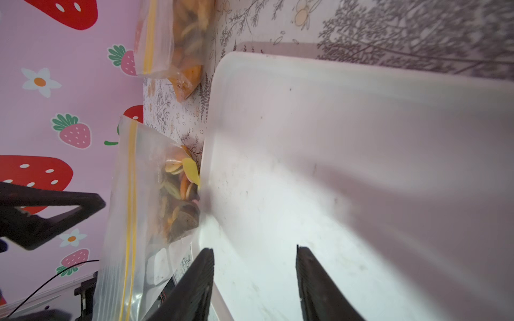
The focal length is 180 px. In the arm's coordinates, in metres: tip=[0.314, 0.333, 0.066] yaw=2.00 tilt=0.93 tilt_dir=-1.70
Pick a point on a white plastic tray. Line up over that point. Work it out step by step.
White plastic tray: at (357, 162)
Going straight down, the gripper lands at: (307, 233)
Gap right in the picture: about 0.032 m
Gap up in the picture: about 0.048 m
Picture right, in the arm's axes = (cos(yaw), sin(yaw)) = (cos(2.00), sin(2.00)) = (-0.416, 0.909)
Picture up, in the arm's axes = (-sin(yaw), cos(yaw)) = (-0.909, -0.416)
Move = gap right * picture right + gap up * picture up = 0.032 * (-0.416, 0.909) + 0.048 * (-0.909, -0.416) = (-0.057, 0.009) m
New position = tip + move = (0.314, 0.333) + (-0.057, 0.009) = (0.257, 0.342) m
Length of the move = sqrt((-0.057)^2 + 0.009^2) = 0.058 m
Lined up already (within 0.02 m)? 0.058 >= 0.02, so no
